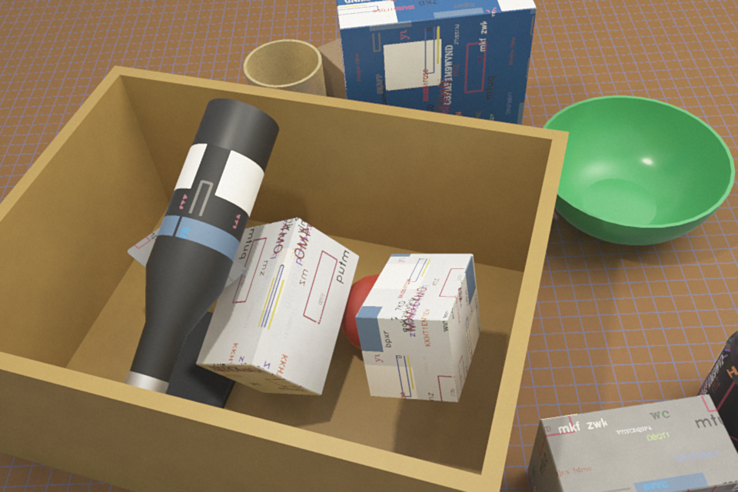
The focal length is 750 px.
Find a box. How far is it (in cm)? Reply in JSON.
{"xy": [420, 327], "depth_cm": 49.2}
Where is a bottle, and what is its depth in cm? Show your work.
Location: (201, 233)
Endpoints: (157, 233), (233, 260)
Apparent size = √((233 − 157)² + (260 − 233)²) = 81 px
Real size ≈ 5.8 cm
Depth = focal length × real size ÷ apparent size = 750 × 5.8 ÷ 81 = 53.7 cm
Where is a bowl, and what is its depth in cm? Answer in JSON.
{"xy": [639, 169], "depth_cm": 77.1}
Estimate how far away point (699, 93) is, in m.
0.86
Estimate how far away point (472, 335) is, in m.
0.56
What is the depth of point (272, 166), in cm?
69.2
